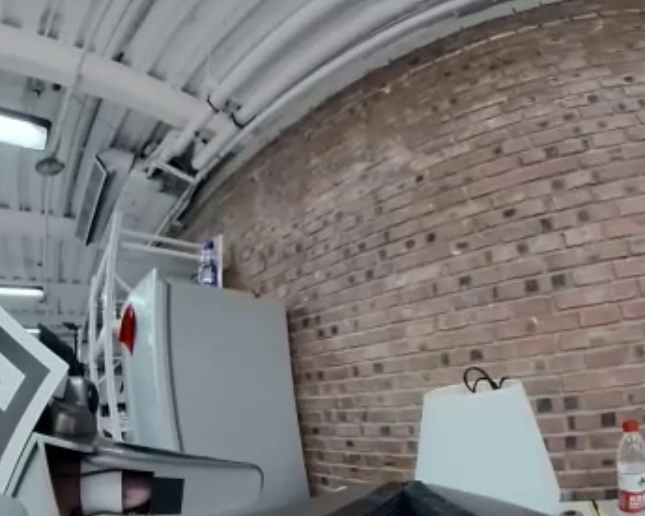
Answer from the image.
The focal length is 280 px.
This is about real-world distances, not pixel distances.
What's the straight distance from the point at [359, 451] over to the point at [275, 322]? 0.612 meters
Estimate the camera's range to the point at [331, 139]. 1.373 meters
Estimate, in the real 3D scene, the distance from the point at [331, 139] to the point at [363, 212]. 0.470 meters
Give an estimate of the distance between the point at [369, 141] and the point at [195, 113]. 0.987 meters
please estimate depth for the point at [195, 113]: 1.552 meters
